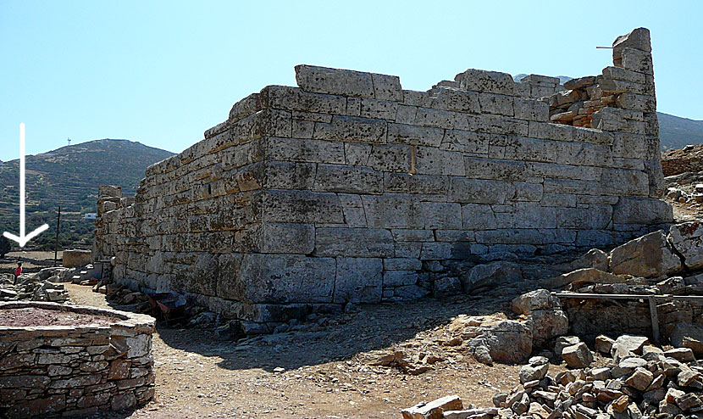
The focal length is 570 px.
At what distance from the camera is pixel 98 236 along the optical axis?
1722 cm

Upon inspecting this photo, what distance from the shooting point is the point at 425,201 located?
8.43 m

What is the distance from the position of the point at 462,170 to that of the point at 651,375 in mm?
4844

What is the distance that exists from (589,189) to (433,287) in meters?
3.64

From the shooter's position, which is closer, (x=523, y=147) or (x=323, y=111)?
(x=323, y=111)

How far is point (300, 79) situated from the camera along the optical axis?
25.3ft

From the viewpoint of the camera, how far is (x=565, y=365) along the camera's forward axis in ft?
19.1

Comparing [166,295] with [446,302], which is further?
[166,295]

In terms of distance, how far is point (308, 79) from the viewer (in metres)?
7.73

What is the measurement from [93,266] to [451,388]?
1374cm

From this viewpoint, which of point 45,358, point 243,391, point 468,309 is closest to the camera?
point 45,358

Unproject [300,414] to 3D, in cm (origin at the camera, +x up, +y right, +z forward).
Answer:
(-162, -41, 455)

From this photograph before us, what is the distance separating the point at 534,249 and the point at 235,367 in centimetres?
528

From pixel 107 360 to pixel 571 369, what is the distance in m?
4.30

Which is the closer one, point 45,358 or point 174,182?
point 45,358

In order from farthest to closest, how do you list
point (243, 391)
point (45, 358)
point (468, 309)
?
point (468, 309)
point (243, 391)
point (45, 358)

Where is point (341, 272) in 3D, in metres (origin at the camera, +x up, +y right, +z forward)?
(-0.85, -0.13, 7.74)

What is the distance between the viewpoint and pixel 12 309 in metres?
5.31

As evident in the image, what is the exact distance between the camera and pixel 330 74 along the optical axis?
785 centimetres

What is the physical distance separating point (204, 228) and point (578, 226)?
614cm

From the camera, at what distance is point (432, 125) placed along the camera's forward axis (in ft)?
28.0

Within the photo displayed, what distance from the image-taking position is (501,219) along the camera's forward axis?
29.6 ft

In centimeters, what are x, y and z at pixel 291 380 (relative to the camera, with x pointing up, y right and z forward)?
(-161, -56, 542)
